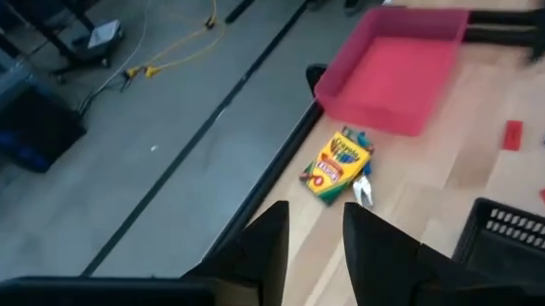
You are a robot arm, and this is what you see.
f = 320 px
**Question:** What's the camera depth reading for the point at (449, 195)? Round it.
**Answer:** I'd estimate 0.4 m.

**Question:** What's the camera depth reading for the point at (395, 177)? Round it.
**Answer:** I'd estimate 0.5 m.

**Question:** What's the camera depth reading for the point at (71, 185)? Round it.
**Answer:** I'd estimate 2.2 m.

**Question:** What's the camera depth reading for the point at (237, 57)? Round it.
**Answer:** I'd estimate 2.5 m.

**Question:** What's the camera depth reading for the point at (103, 52)? Round it.
**Answer:** I'd estimate 3.2 m.

**Question:** What's the camera depth reading for the point at (232, 65)? Round it.
**Answer:** I'd estimate 2.5 m.

**Question:** If I'm looking through this camera, how far away is the point at (428, 162)? Round it.
**Answer:** Its depth is about 0.5 m.

